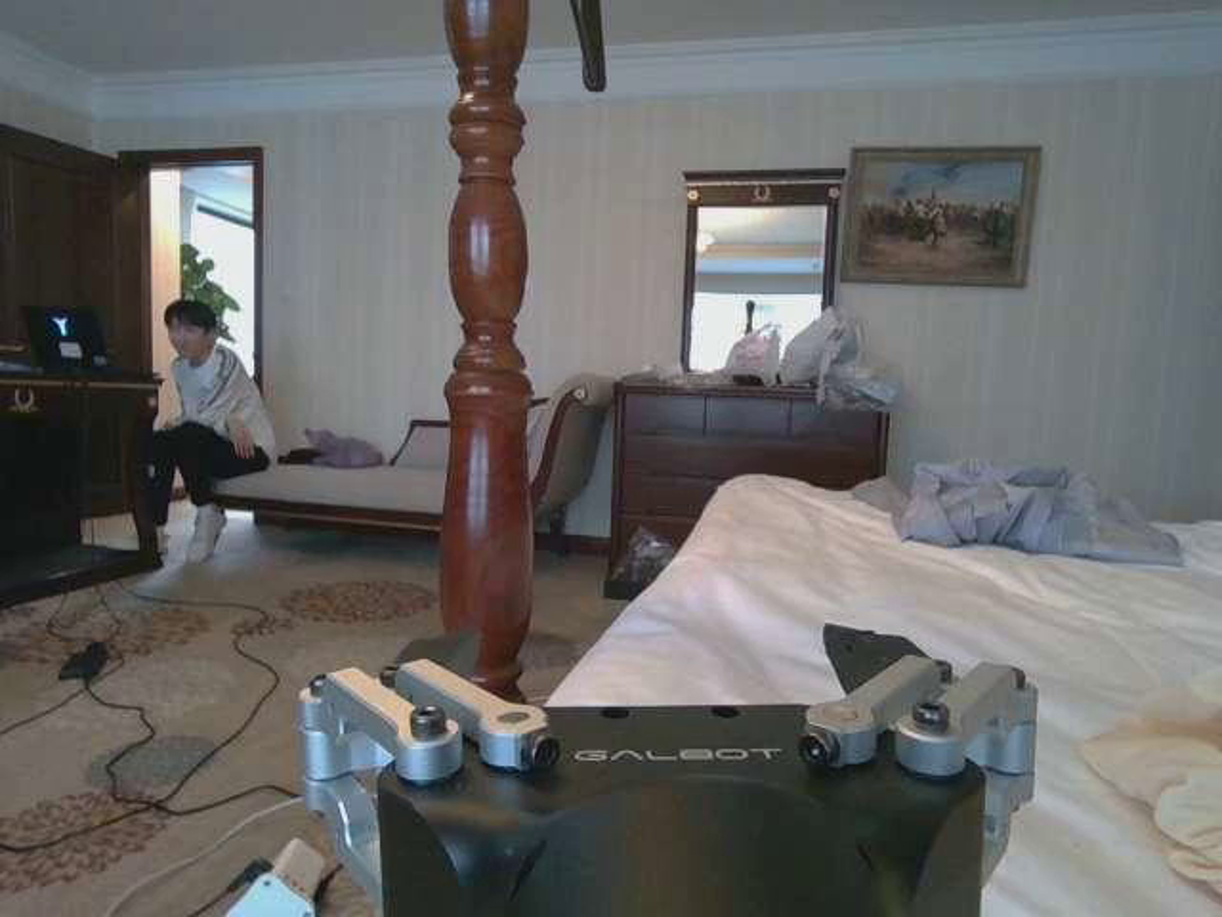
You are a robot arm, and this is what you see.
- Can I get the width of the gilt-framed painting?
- about 0.81 m
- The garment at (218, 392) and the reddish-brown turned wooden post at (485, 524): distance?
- about 3.12 m
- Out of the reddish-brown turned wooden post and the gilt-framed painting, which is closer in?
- the reddish-brown turned wooden post
